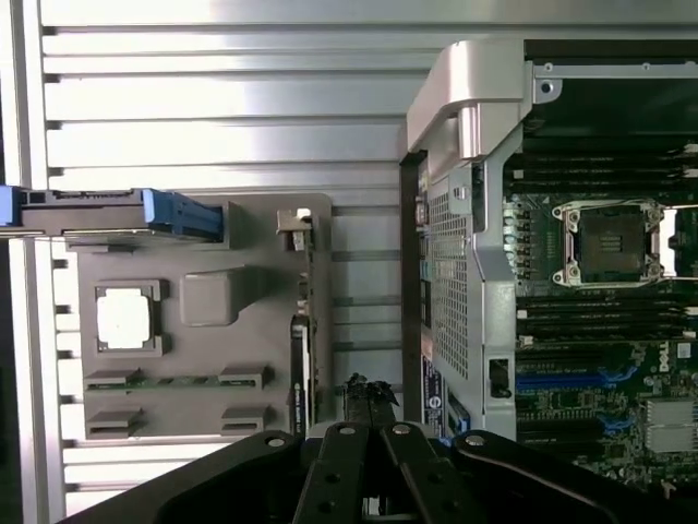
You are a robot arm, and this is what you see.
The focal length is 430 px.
Compared with the gpu at pixel (304,349), pixel (568,203) is farther from the lens by 2.5 inches.
The distance between the lens and the holder tray at pixel (218,360) is 14.7 inches.
The camera's distance to pixel (508,252) comes out to 14.3 inches.
When pixel (303,124) and pixel (227,313) are compared by camera distance, the farther is pixel (303,124).
Relative to the camera, pixel (268,288) sits at a depth of 14.7 inches.
The nearer to the camera, of pixel (477,104) and pixel (548,37), is pixel (477,104).
